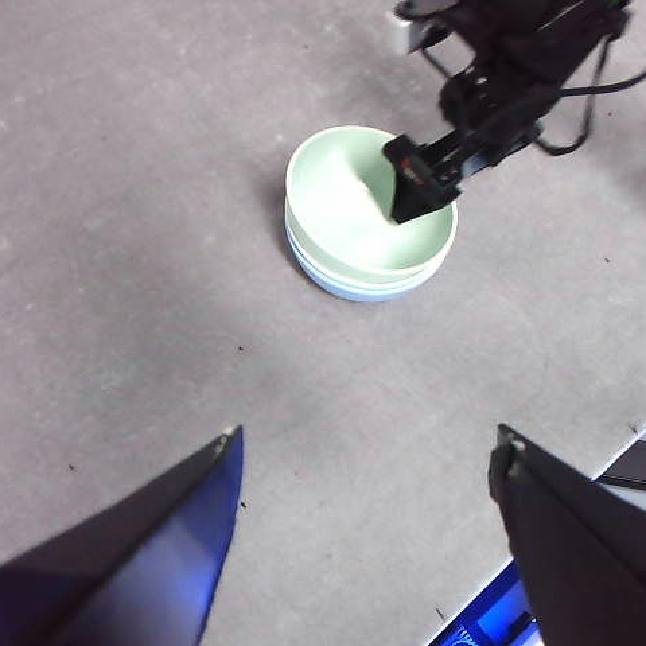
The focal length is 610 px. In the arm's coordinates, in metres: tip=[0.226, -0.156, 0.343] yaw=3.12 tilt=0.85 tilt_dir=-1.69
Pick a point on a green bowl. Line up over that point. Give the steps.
Green bowl: pixel (339, 182)
Where the gripper would land: (320, 584)
Gap right in the image ≈ 0.004 m
Gap up in the image ≈ 0.303 m
Image right, in the arm's axes = (cos(yaw), sin(yaw)) = (cos(3.12), sin(3.12)) = (-1.000, 0.022)
Image up, in the arm's axes = (-sin(yaw), cos(yaw)) = (-0.022, -1.000)
Move = gap right × image right + gap up × image up = 0.004 × (-1.000, 0.022) + 0.303 × (-0.022, -1.000) = (-0.011, -0.303) m
Goal = tip + move = (0.226, -0.156) + (-0.011, -0.303) = (0.215, -0.459) m
Distance to move = √((-0.011)² + (-0.303)²) = 0.303 m
Already lined up (within 0.02 m)? 0.303 ≥ 0.02, so no
